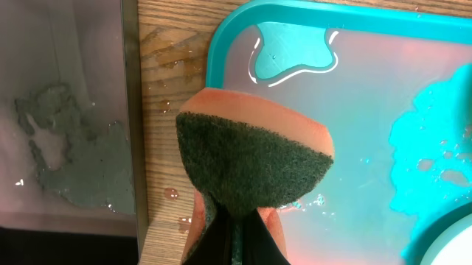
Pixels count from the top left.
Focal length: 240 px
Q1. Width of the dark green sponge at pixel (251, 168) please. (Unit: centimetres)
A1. 3.1

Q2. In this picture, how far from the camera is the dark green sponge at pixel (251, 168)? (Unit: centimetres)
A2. 8.1

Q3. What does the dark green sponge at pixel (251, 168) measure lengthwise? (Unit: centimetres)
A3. 4.8

